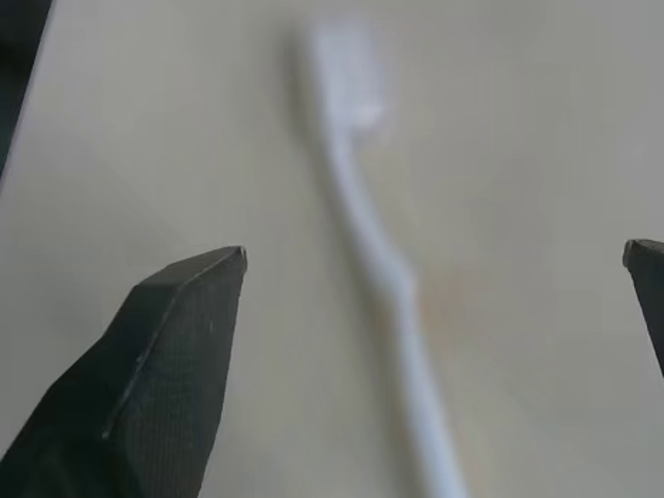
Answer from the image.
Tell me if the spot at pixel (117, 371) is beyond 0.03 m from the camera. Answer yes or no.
Yes.

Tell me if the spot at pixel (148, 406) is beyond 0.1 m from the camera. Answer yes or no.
No.

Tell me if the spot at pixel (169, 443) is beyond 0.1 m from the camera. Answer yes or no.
No.

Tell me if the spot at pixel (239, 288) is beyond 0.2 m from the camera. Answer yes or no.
No.

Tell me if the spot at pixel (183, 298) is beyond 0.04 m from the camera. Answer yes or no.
Yes.

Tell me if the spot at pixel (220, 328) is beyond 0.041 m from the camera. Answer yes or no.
Yes.

